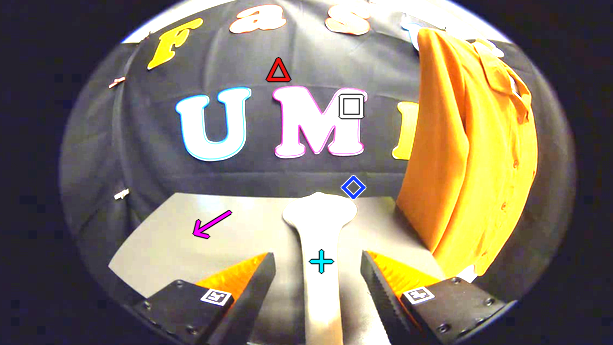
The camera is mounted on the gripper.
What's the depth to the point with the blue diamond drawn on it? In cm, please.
Around 76.1 cm.
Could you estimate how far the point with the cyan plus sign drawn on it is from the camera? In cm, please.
Around 17.2 cm.
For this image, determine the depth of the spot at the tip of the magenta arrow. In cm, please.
Around 25.1 cm.
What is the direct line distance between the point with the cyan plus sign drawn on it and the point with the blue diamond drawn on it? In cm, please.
Around 62.0 cm.
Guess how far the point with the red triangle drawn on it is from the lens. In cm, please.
Around 55.2 cm.
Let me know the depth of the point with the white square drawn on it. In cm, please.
Around 62.9 cm.
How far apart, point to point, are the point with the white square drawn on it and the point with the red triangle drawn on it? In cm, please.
Around 32.3 cm.
